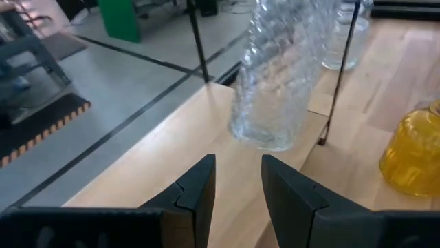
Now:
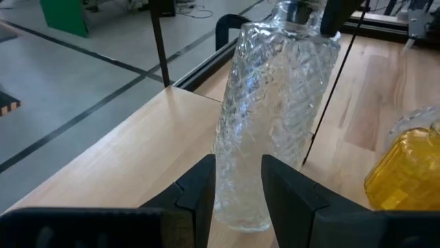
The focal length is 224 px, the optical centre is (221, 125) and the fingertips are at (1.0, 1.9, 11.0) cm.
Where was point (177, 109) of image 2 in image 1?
[215, 102]
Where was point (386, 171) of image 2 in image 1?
[396, 150]
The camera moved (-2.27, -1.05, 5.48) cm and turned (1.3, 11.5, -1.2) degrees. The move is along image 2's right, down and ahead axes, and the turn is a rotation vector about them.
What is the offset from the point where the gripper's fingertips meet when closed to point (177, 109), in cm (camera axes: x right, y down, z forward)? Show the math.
Same point in image 1: (215, 102)
Lens distortion: small
With the camera's turn undone = (215, 102) rotated by (-1.3, -11.5, 1.2) degrees = (170, 106)
Shift in x = 170 − 177 = -7 px, too small to triangulate
Depth by eye ≈ 26.9 cm
Right of the camera = (x − centre x) × depth ÷ focal length = (177 − 221) × 26.9 ÷ 224 = -5.3 cm
Down from the camera = (y − centre y) × depth ÷ focal length = (109 − 125) × 26.9 ÷ 224 = -1.9 cm
From the fingertips = (right, down, depth) − fingertips = (-5.3, -1.9, 26.9) − (1.0, 1.9, 11.0) = (-6.3, -3.8, 15.9) cm
Between the fingers? no
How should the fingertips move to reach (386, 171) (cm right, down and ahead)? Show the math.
Same point in image 1: (396, 150)
Lens distortion: small
With the camera's turn undone = (396, 150) rotated by (-1.3, -11.5, 1.2) degrees = (333, 155)
Shift in x = 333 − 386 = -53 px
Pixels from centre = 333 − 221 = 112 px
Depth = (focal length × move right − pixels from centre × move ahead) ÷ shift = (224 × (-2.27) − 112 × 5.48) ÷ (-53) = (-508.48 − 613.76) ÷ (-53) = -1122.24 ÷ (-53) = 21.2 cm
Right of the camera ≈ 15.9 cm
Down from the camera ≈ 4.3 cm
From the fingertips = (right, down, depth) − fingertips = (15.9, 4.3, 21.2) − (1.0, 1.9, 11.0) = (14.9, 2.4, 10.2) cm
Between the fingers? no
